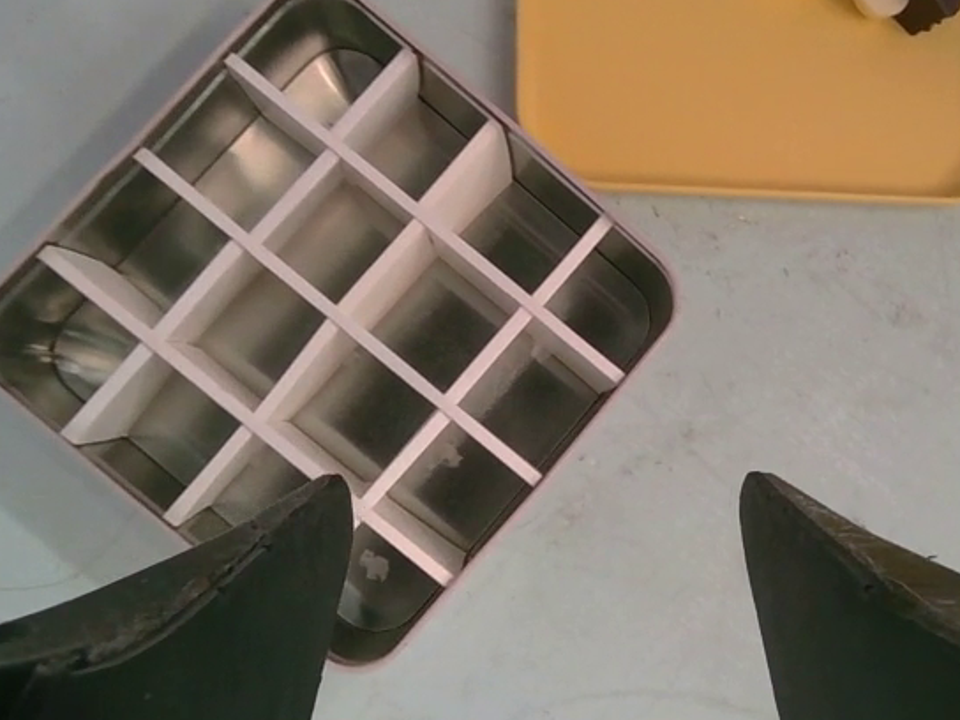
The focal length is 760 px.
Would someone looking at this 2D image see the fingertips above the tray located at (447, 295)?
No.
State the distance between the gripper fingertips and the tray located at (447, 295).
About 181 mm from the tray located at (447, 295).
